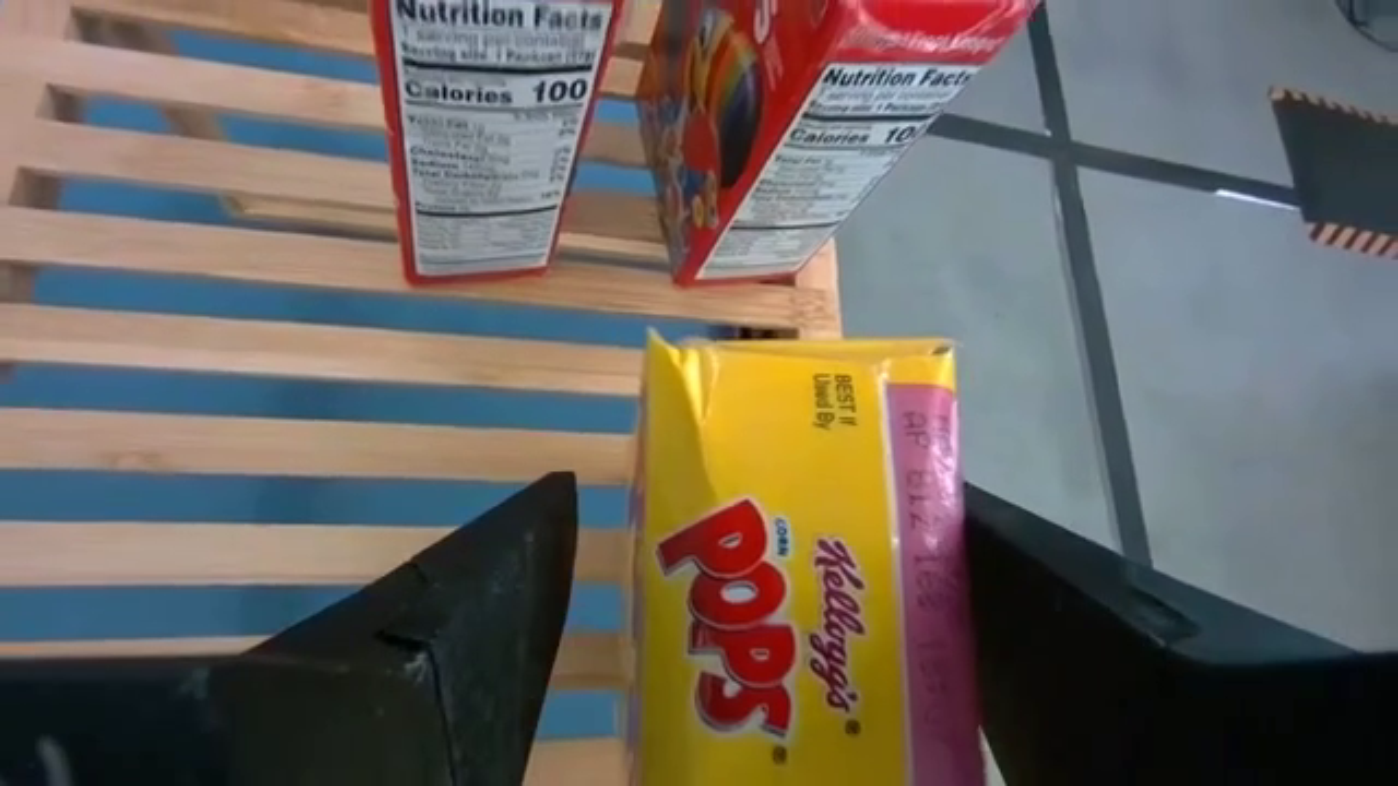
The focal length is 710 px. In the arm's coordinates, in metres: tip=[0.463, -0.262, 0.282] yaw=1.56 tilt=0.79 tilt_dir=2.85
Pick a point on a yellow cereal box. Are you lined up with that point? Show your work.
Yellow cereal box: pixel (798, 570)
Going straight down, the gripper lands at: (761, 505)
Gap right in the image ≈ -0.005 m, ignoring height (the point only appears right of the landing spot because of the viewpoint)
Gap up in the image ≈ -0.013 m
Image right, in the arm's axes = (cos(yaw), sin(yaw)) = (cos(1.56), sin(1.56)) = (0.011, 1.000)
Image up, in the arm's axes = (-sin(yaw), cos(yaw)) = (-1.000, 0.011)
Move = gap right × image right + gap up × image up = -0.005 × (0.011, 1.000) + (-0.013) × (-1.000, 0.011) = (0.013, -0.005) m
Goal = tip + move = (0.463, -0.262) + (0.013, -0.005) = (0.476, -0.267) m
Distance to move = √(0.013² + (-0.005)²) = 0.014 m
Lined up (within 0.02 m)? 0.014 < 0.02, so yes
